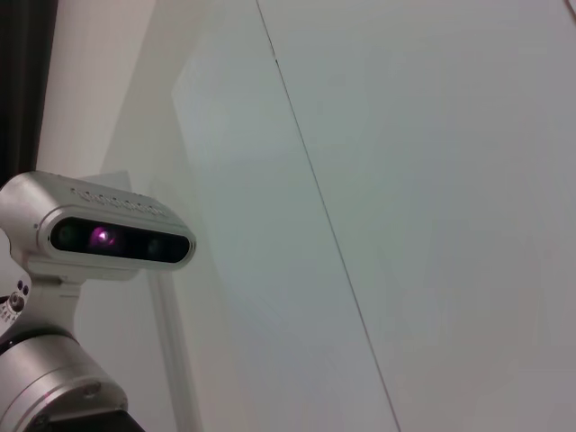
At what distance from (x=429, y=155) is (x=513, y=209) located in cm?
10.8

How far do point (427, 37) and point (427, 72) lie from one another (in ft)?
0.112

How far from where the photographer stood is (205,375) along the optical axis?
1163 mm

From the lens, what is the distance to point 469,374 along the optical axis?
0.540m

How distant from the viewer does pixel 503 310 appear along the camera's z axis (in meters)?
0.501

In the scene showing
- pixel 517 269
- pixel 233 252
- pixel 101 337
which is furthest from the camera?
pixel 101 337

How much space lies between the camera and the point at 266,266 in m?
0.872

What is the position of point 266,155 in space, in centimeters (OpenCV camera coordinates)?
(-4.2, -9.7, 84.0)

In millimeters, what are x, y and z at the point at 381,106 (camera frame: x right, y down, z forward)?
(97, -125, 611)

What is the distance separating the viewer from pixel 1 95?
3380 millimetres

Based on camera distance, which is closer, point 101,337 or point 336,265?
point 336,265

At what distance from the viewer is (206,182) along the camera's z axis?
3.435ft

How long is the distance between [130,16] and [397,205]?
40.74 inches

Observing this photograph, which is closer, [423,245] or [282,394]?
[423,245]

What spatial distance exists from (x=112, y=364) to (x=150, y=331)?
0.113m

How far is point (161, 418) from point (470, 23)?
3.748ft

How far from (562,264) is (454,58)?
21.3 cm

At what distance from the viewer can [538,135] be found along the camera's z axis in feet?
1.494

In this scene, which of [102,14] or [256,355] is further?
[102,14]

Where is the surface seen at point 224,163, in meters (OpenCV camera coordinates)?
(-0.124, -0.098, 0.971)

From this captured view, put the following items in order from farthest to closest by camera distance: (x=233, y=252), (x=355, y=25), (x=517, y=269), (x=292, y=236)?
(x=233, y=252) → (x=292, y=236) → (x=355, y=25) → (x=517, y=269)

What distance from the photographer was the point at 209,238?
1061mm

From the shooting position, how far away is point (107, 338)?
4.425 ft
